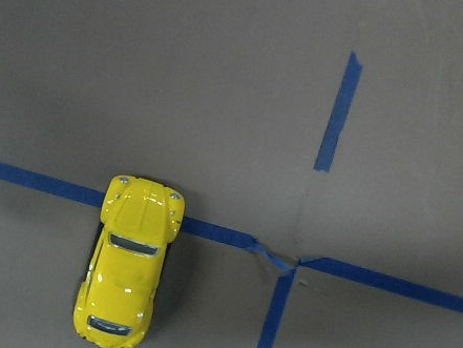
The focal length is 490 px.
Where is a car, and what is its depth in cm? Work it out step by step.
Pixel: (143, 210)
Opposite edges: (100, 346), (152, 181)
Apparent span = √((152 - 100)² + (346 - 181)²) = 173 px
Real span ≈ 10.5 cm
Distance = focal length · real span / apparent span = 490 · 10.5 / 173 = 29.7 cm
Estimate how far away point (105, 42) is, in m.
0.293
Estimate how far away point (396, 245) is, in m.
0.319
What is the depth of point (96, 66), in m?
0.294
